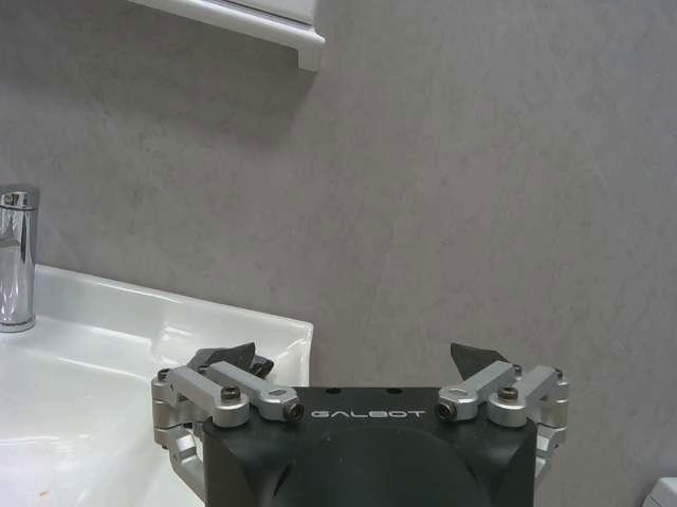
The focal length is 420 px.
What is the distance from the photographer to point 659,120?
2.020 feet

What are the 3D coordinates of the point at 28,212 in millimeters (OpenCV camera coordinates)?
(-372, -53, 502)

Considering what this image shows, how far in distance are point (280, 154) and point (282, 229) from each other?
0.359 feet

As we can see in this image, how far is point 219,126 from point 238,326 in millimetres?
290

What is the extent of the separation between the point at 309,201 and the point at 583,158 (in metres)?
0.422

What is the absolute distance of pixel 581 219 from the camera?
0.641 meters

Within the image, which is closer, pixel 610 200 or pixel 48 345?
pixel 48 345

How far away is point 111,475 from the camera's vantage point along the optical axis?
1.484ft

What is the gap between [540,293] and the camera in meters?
0.663

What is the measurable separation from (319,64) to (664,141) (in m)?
0.535

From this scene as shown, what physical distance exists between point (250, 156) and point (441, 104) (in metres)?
0.287

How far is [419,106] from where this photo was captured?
594mm

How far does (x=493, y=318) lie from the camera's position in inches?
26.33

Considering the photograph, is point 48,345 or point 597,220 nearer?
point 48,345

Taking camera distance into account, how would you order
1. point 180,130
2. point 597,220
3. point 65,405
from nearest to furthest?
point 65,405 → point 180,130 → point 597,220

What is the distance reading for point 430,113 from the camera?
597 mm

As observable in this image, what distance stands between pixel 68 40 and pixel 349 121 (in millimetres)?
390

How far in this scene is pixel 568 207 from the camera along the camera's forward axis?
0.636 metres

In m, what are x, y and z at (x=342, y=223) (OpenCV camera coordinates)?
(0.016, -0.050, 0.624)

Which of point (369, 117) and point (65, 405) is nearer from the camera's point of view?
point (65, 405)

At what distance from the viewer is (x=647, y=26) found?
587 millimetres

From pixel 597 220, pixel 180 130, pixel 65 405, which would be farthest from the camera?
pixel 597 220

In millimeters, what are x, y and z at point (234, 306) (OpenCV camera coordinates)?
(-150, 78, 638)
